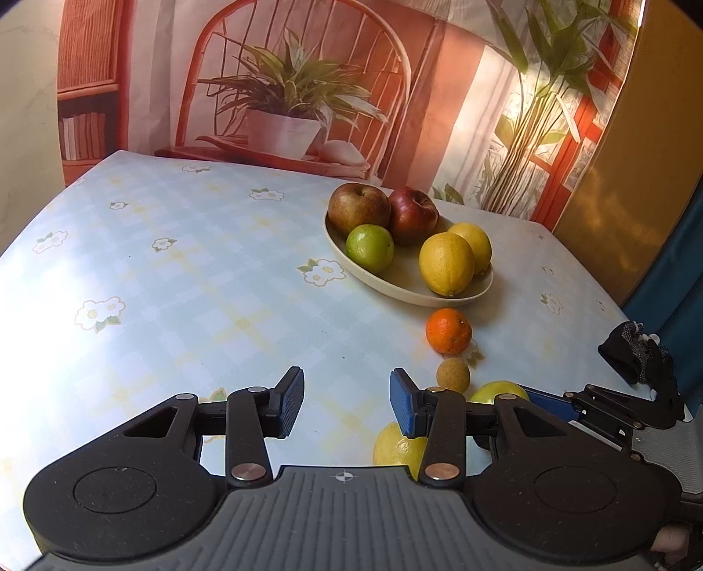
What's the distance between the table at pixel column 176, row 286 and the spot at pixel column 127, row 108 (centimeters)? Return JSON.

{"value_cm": 48.9}

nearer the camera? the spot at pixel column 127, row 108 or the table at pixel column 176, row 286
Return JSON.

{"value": "table at pixel column 176, row 286"}

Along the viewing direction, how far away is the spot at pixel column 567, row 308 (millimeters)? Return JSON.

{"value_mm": 379}

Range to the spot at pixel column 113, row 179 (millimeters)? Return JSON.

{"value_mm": 364}

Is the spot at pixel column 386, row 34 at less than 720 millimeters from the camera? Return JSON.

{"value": true}

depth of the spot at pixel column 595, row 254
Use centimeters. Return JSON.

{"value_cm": 69.1}

